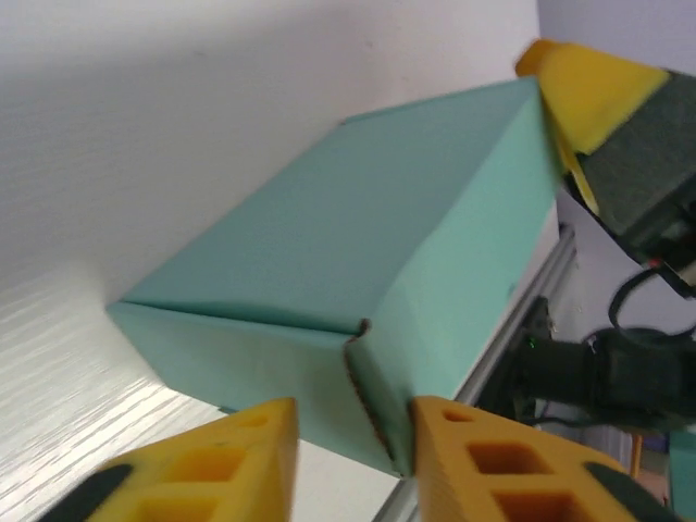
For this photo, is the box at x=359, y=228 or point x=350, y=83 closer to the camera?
It looks like the box at x=359, y=228 is nearer.

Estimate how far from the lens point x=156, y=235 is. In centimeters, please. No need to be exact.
Its depth is about 15 centimeters.

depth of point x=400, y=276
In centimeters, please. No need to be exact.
Looks like 8 centimeters.

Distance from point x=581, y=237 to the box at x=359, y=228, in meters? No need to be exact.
~0.65 meters

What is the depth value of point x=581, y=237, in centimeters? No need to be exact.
Estimated at 64 centimeters.

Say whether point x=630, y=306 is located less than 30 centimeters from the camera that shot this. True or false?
false

